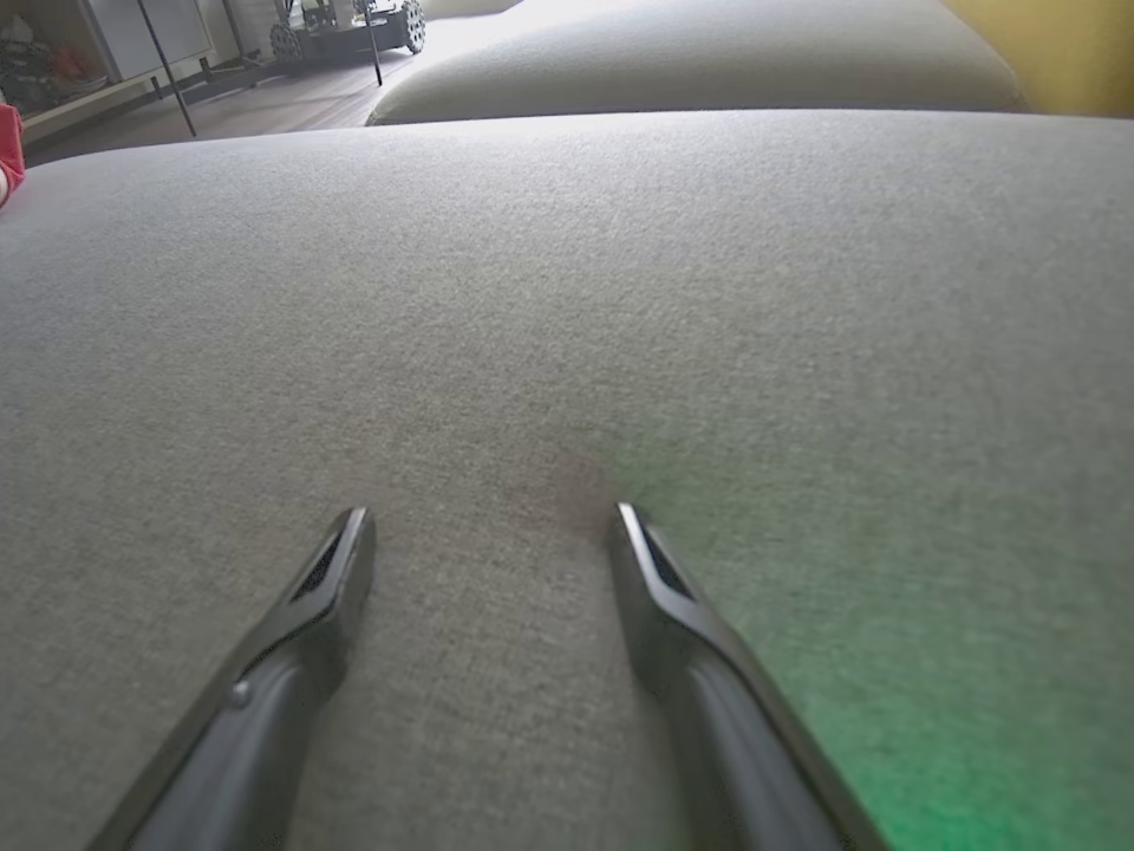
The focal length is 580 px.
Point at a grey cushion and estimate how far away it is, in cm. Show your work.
Pixel: (582, 54)
Endpoints: (432, 62), (992, 50)
Span in the image = √((992 - 432)² + (62 - 50)²) = 560 px
Real span ≈ 47.3 cm
Depth = focal length · real span / span in the image = 580 · 47.3 / 560 = 49.0 cm
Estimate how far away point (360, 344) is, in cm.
14.5
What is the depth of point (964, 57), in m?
0.42
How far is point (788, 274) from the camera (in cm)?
14.0
